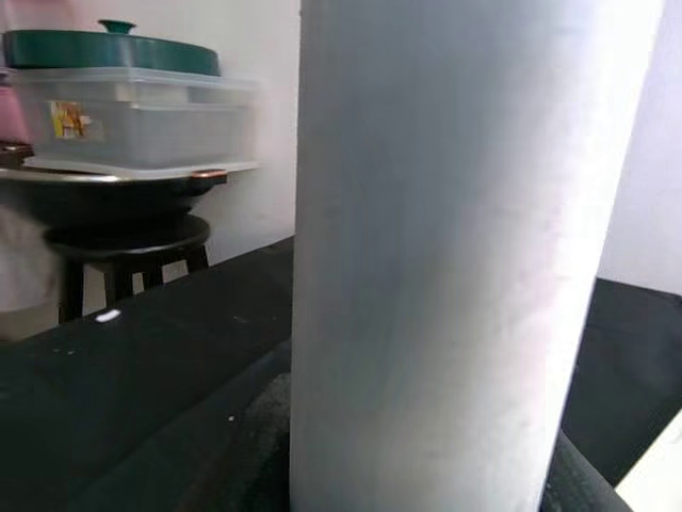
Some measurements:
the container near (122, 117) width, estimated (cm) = 15
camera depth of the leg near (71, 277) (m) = 0.77
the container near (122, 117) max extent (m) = 0.39
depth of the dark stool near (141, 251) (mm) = 731
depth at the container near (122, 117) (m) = 0.65
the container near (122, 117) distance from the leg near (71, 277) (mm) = 316
